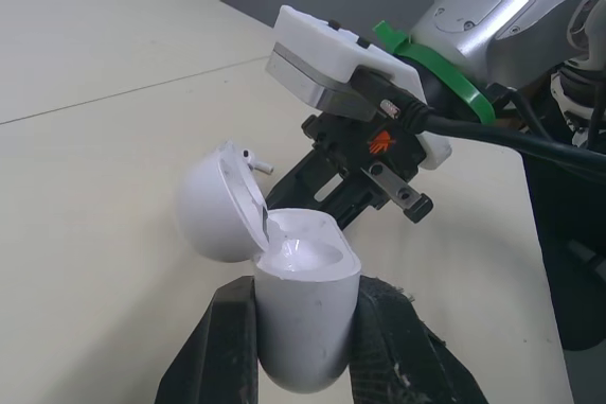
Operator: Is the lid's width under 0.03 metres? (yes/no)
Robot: yes
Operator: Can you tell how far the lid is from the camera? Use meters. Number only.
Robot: 0.078
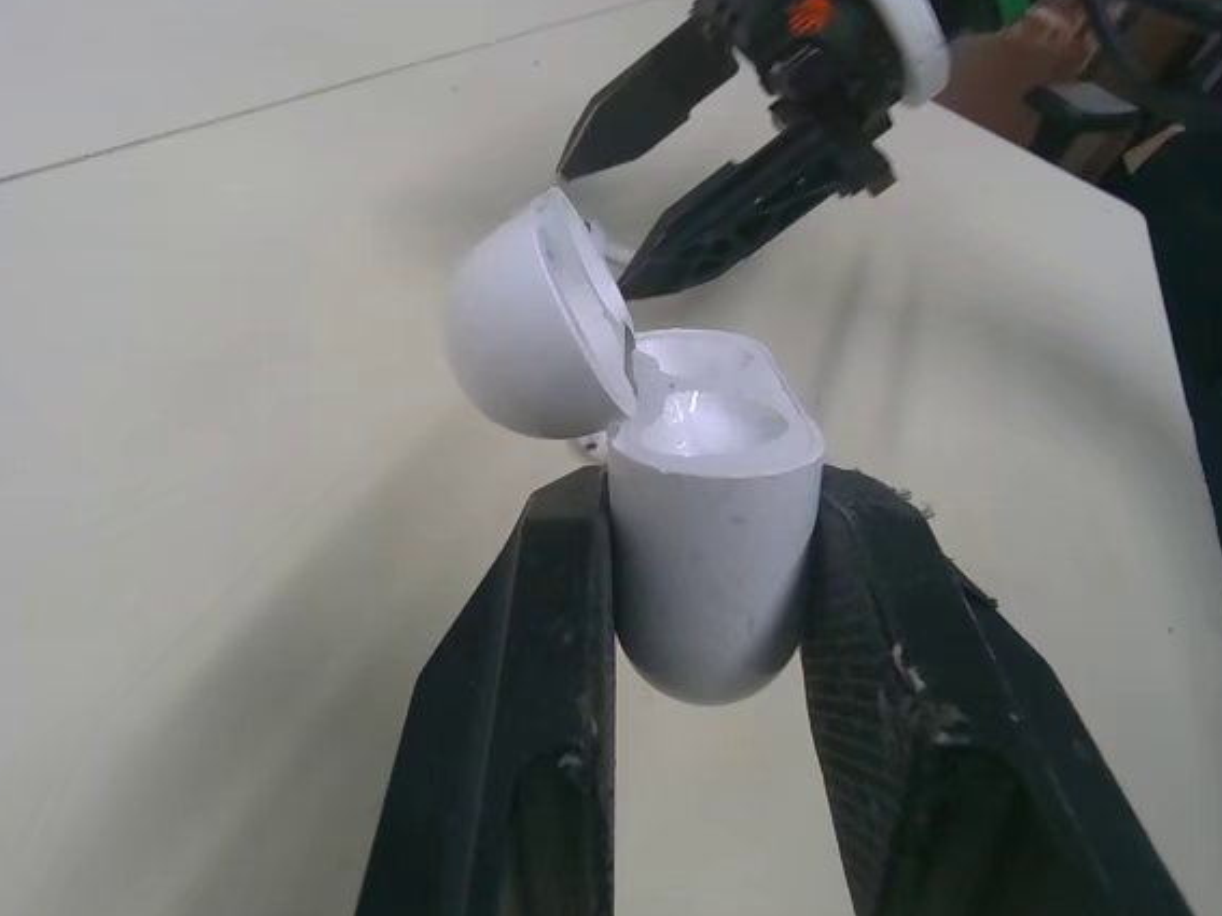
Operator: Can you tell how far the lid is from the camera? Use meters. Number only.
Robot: 0.076
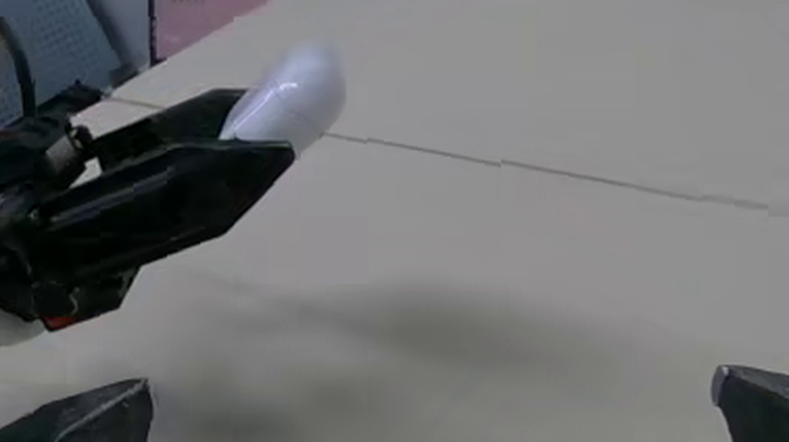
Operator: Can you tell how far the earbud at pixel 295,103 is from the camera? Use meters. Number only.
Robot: 0.239
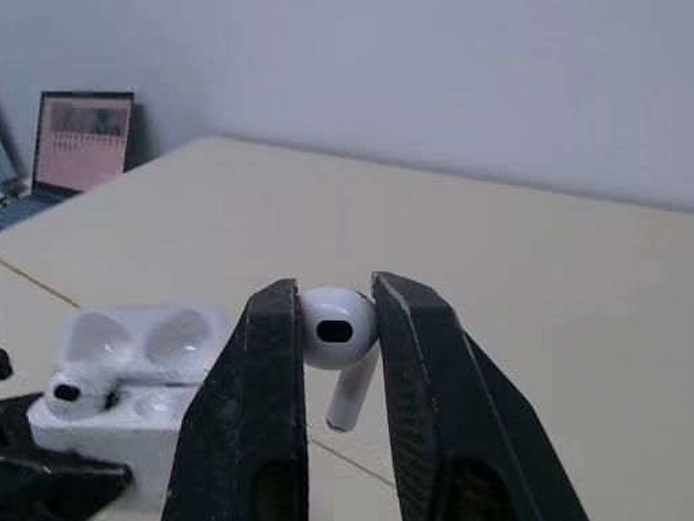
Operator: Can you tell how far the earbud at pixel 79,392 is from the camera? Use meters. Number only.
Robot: 0.136
